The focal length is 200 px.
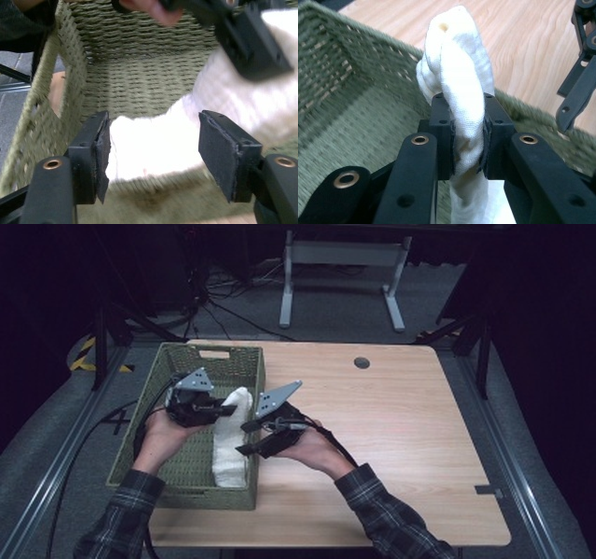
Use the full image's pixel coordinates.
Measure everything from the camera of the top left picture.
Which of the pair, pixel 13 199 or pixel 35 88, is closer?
pixel 13 199

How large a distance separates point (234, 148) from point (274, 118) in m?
0.08

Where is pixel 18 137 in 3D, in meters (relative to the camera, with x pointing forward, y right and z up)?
(0.137, -0.091, -0.018)

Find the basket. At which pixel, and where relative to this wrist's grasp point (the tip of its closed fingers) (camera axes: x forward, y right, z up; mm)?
[141, 79], offset (204, -15, 57)

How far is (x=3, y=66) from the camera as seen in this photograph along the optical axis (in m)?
1.14

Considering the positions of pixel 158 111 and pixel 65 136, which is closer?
pixel 65 136

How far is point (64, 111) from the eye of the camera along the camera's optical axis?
21.7 cm

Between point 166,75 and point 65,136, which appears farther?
point 166,75

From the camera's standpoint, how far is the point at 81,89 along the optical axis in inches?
11.32

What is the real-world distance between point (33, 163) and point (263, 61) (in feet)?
0.57

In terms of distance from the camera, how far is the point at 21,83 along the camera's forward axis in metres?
1.22

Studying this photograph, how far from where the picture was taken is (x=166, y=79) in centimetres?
31.5

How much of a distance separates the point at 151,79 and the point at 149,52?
0.185 feet

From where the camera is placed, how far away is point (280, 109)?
0.436 ft

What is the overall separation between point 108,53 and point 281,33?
26.1 cm

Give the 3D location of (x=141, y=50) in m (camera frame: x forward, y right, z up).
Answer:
(0.338, -0.012, 0.102)

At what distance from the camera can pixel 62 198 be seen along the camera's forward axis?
0.173 feet

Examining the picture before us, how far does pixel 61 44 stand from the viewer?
225 millimetres

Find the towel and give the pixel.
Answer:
[155, 144]
